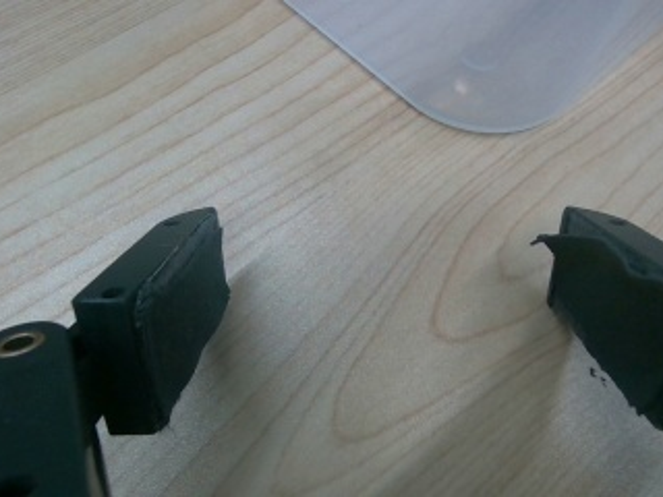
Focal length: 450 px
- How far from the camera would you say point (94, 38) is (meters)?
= 0.142
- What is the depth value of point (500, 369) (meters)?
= 0.098
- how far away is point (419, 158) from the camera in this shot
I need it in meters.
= 0.121
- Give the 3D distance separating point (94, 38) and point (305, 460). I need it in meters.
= 0.137
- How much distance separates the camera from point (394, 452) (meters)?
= 0.092
